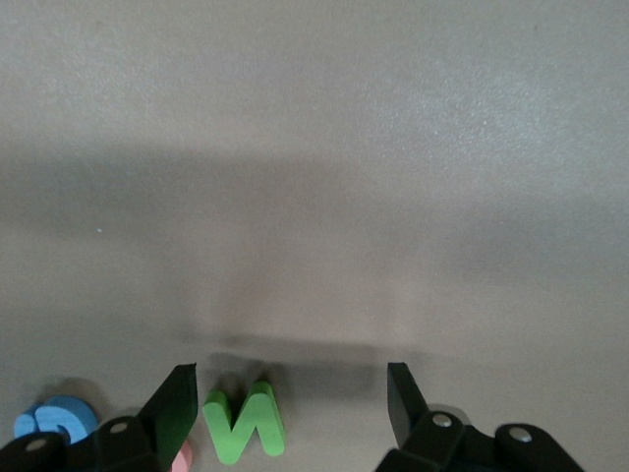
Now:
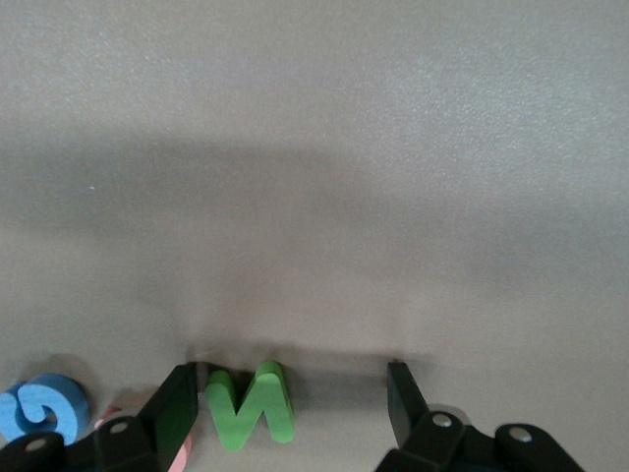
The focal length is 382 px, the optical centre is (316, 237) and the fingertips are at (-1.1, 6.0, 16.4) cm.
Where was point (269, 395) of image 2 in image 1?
[261, 412]
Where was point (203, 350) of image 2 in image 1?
[203, 364]
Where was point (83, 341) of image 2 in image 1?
[92, 362]
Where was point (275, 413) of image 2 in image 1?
[267, 429]
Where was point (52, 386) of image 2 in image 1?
[66, 408]
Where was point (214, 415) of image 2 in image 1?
[212, 431]
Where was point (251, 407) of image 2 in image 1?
[244, 424]
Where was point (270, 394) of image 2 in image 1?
[262, 411]
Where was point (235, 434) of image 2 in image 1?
[230, 448]
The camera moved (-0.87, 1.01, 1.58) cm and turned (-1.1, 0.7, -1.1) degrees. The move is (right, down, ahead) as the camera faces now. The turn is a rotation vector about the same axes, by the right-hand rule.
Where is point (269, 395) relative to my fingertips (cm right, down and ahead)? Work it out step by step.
In image 1: (261, 412)
Lens distortion: small
Corrected for the turn = (261, 412) rotated by (1.1, -0.7, 1.1) degrees = (253, 402)
Disparity in x = 253 - 269 = -16 px
Pixels from centre = 253 - 316 = -63 px
Depth = (focal length * move right - pixels from centre * move ahead) / disparity = (382 * (-0.87) - (-63) * 1.58) / (-16) = (-332.34 - (-99.54)) / (-16) = -232.8 / (-16) = 14.6 cm
Right of the camera = (x - centre x) * depth / focal length = (269 - 316) * 14.6 / 382 = -1.8 cm
Down from the camera = (y - centre y) * depth / focal length = (395 - 237) * 14.6 / 382 = 6.0 cm
From the fingertips = (right, down, depth) - fingertips = (-1.8, 6.0, 14.6) - (-1.1, 6.0, 16.4) = (-0.7, 0.0, -1.8) cm
Between the fingers? yes
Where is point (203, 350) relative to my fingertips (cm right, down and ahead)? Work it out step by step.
In image 1: (203, 364)
Lens distortion: small
Corrected for the turn = (203, 364) rotated by (1.1, -0.7, 1.1) degrees = (196, 354)
Disparity in x = 196 - 203 = -7 px, too small to triangulate
Depth by eye ~ 14.9 cm
Right of the camera = (x - centre x) * depth / focal length = (203 - 316) * 14.9 / 382 = -4.4 cm
Down from the camera = (y - centre y) * depth / focal length = (350 - 237) * 14.9 / 382 = 4.4 cm
From the fingertips = (right, down, depth) - fingertips = (-4.4, 4.4, 14.9) - (-1.1, 6.0, 16.4) = (-3.3, -1.6, -1.5) cm
Between the fingers? maybe
